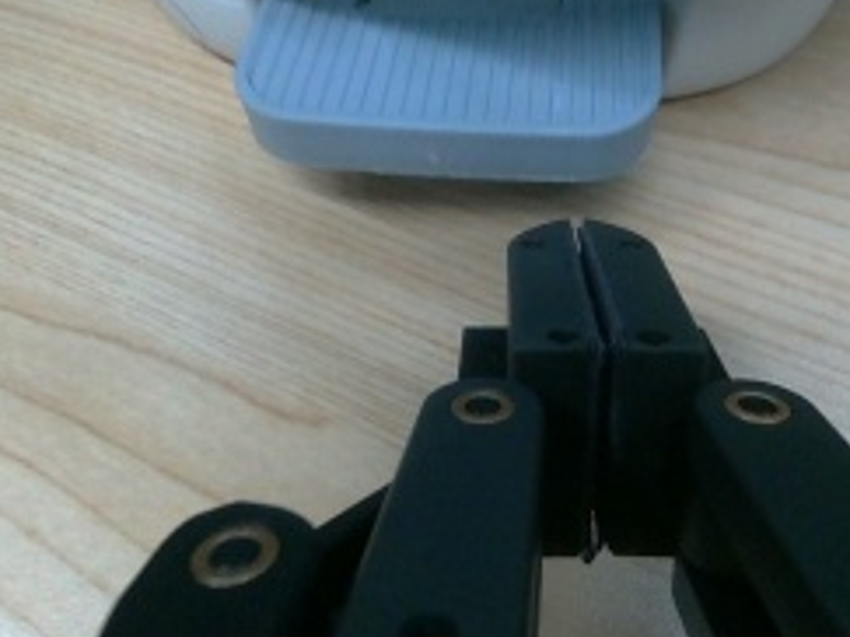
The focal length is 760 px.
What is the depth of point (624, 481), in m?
0.078
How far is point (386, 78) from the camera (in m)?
0.118
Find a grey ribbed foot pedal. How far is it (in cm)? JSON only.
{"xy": [449, 92], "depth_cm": 11.7}
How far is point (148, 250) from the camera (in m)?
0.136
